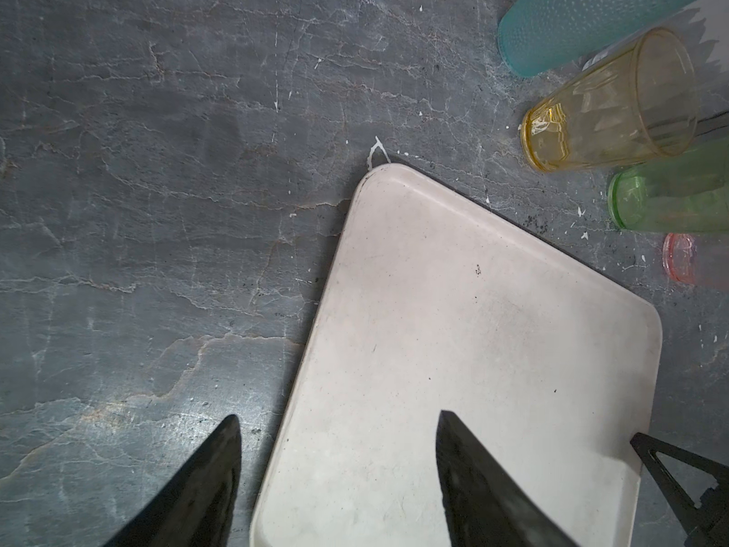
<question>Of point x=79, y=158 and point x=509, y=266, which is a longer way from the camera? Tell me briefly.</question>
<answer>Out of point x=79, y=158 and point x=509, y=266, the one further from the camera is point x=509, y=266.</answer>
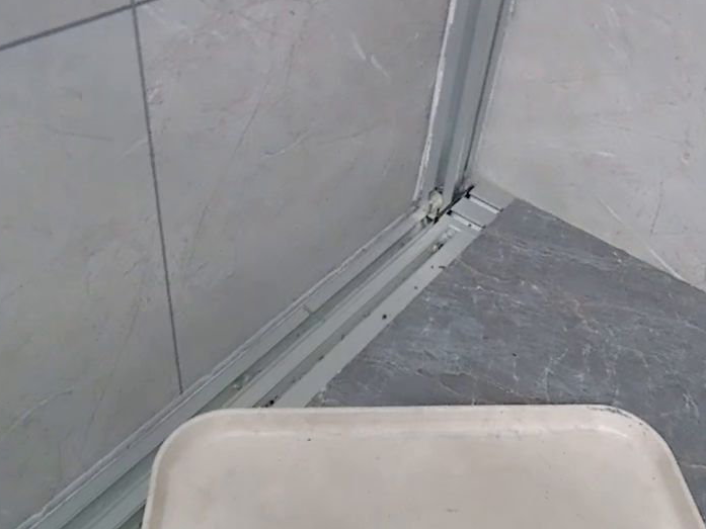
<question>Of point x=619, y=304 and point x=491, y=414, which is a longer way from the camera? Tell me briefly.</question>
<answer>Out of point x=619, y=304 and point x=491, y=414, the one further from the camera is point x=619, y=304.</answer>
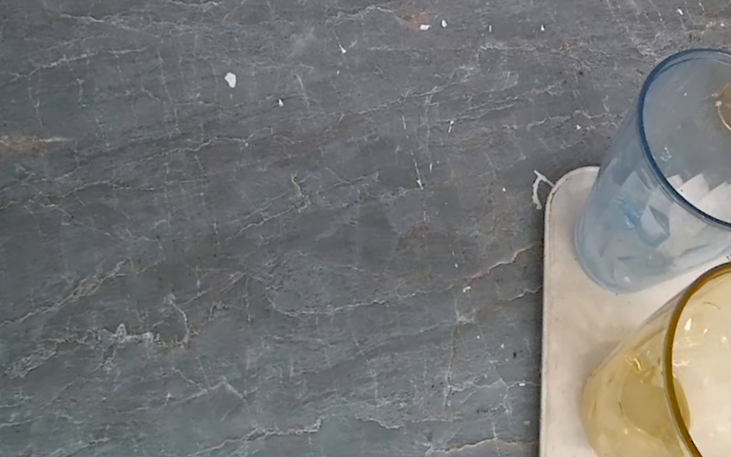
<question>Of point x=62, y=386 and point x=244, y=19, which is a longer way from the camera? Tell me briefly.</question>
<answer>Out of point x=62, y=386 and point x=244, y=19, the one further from the camera is point x=244, y=19.</answer>
